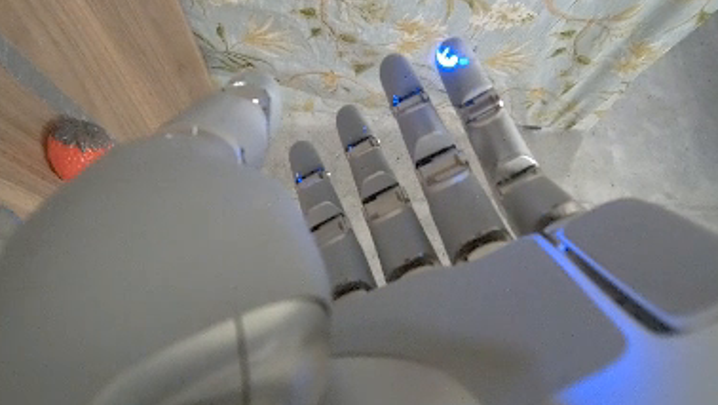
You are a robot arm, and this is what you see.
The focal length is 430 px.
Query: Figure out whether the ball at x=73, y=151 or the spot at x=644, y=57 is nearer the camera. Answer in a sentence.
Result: Between the spot at x=644, y=57 and the ball at x=73, y=151, the one more in the foreground is the ball at x=73, y=151.
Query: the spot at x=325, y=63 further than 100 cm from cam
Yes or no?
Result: No.
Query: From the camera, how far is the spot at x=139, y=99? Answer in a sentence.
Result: From where the picture was taken, the spot at x=139, y=99 is about 49.1 cm away.
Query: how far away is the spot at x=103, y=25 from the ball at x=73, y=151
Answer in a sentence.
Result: The vector from the ball at x=73, y=151 to the spot at x=103, y=25 has a length of 13.9 cm.
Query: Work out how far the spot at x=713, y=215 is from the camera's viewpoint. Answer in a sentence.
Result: The distance between the lens and the spot at x=713, y=215 is 91.8 cm.
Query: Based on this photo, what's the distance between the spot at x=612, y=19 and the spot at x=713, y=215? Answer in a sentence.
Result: The spot at x=612, y=19 and the spot at x=713, y=215 sit about 57.3 cm from each other.
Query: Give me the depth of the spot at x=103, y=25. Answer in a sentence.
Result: From the look of it, the spot at x=103, y=25 is 40.1 cm from the camera.
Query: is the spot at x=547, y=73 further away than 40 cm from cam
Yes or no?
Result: Yes.
